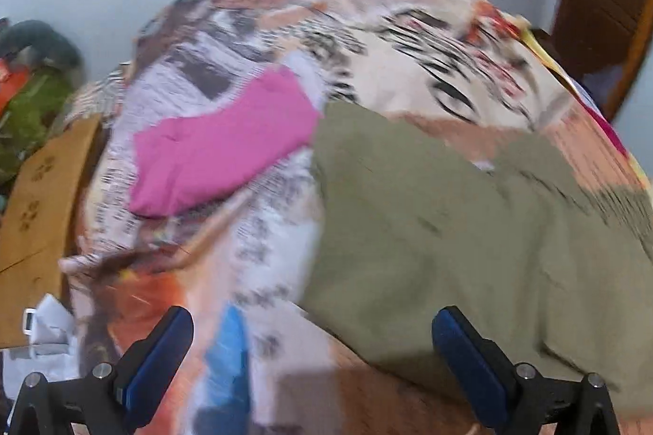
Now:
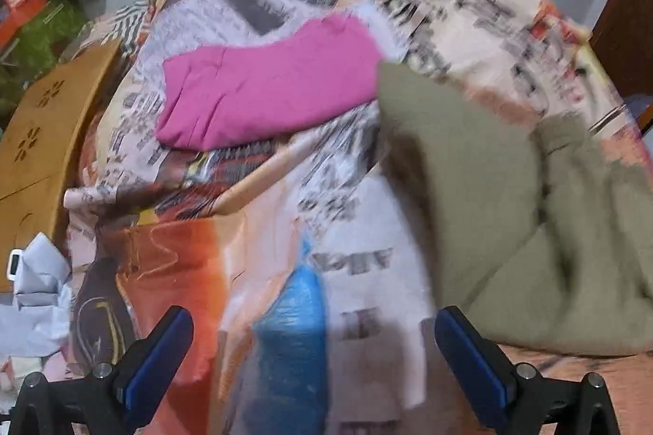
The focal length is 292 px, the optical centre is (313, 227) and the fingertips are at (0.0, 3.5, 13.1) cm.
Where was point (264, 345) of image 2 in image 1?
[210, 368]
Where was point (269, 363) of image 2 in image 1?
[212, 381]
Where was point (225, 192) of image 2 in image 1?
[182, 250]
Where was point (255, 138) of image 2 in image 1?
[206, 201]
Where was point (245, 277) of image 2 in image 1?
[200, 316]
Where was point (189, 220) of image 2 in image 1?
[157, 275]
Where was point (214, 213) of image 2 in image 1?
[176, 268]
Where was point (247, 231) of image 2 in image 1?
[200, 280]
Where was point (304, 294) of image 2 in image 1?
[232, 326]
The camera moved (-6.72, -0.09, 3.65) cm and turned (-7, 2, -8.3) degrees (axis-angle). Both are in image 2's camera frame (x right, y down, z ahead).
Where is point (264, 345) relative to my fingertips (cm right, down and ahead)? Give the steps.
In image 1: (210, 368)
Lens distortion: too large to triangulate
Estimated depth ≈ 15.9 cm
Right of the camera ≈ -2.8 cm
Down from the camera ≈ 6.9 cm
From the fingertips = (right, down, depth) − fingertips = (-2.8, 6.9, 15.9) − (0.0, 3.5, 13.1) = (-2.8, 3.4, 2.8) cm
Would the fingertips close on that exact spot? no
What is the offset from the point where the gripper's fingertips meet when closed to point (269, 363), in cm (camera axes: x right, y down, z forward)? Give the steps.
In image 1: (212, 381)
Lens distortion: too large to triangulate
Estimated depth ≈ 15.1 cm
Right of the camera ≈ -2.5 cm
Down from the camera ≈ 7.7 cm
From the fingertips = (right, down, depth) − fingertips = (-2.5, 7.7, 15.1) − (0.0, 3.5, 13.1) = (-2.5, 4.2, 2.0) cm
Would the fingertips close on that exact spot? no
